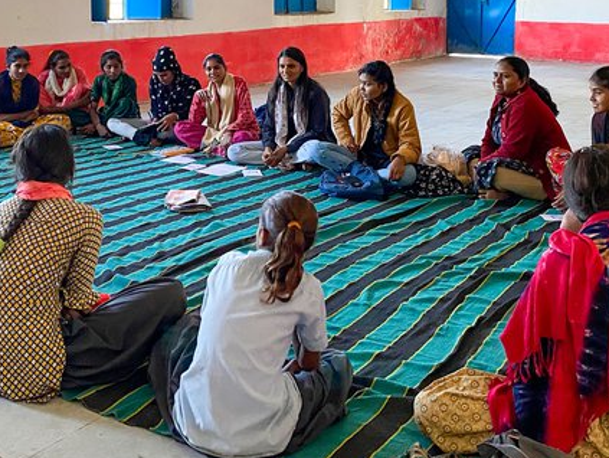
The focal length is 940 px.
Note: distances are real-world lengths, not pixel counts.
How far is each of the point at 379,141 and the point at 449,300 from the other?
2.14 meters

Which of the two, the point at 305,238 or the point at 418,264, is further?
the point at 418,264

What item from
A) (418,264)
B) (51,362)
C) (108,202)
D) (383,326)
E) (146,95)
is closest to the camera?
(51,362)

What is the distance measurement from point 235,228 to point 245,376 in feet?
8.22

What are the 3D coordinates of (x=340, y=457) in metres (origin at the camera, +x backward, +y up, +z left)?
(-2.60, -0.61, -0.09)

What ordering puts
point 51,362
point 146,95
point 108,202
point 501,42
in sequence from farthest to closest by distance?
point 501,42 → point 146,95 → point 108,202 → point 51,362

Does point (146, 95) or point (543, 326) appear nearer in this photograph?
point (543, 326)

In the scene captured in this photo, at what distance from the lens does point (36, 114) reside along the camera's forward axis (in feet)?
24.4

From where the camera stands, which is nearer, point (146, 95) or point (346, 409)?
point (346, 409)

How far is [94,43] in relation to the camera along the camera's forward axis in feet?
30.8

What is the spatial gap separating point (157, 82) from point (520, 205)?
3246mm

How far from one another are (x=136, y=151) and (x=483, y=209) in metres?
2.86

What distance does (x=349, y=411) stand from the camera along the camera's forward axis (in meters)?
2.88

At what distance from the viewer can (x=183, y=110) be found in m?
7.53

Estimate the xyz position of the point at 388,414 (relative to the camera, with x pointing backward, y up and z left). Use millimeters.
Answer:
(-2877, -550, -246)

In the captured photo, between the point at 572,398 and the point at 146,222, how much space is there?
10.2 feet

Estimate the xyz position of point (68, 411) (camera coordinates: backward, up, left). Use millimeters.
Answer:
(-2830, -549, 713)

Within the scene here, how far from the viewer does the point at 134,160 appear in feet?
22.3

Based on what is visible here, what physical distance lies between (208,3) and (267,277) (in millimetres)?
8997

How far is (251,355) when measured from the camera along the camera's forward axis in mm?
2449

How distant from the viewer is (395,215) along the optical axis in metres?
5.32

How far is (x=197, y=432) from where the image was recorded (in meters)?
2.55

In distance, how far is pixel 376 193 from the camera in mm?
5654
